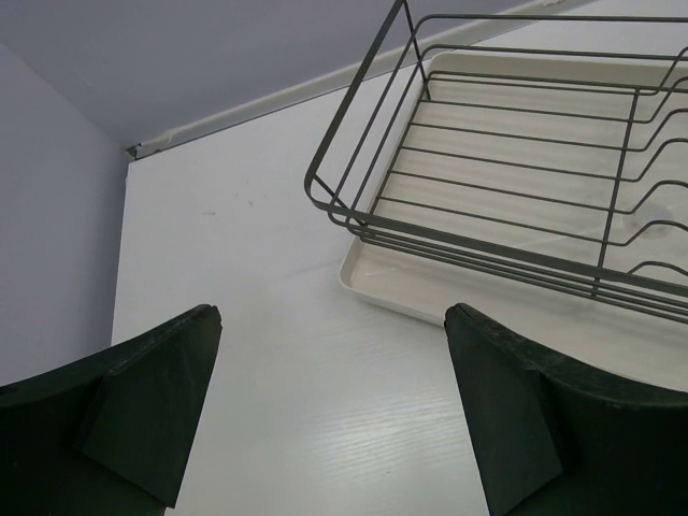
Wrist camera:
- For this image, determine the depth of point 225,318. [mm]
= 436
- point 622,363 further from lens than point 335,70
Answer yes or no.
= no
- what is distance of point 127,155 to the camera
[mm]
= 626
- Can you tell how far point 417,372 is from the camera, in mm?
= 361
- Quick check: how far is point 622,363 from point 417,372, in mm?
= 154
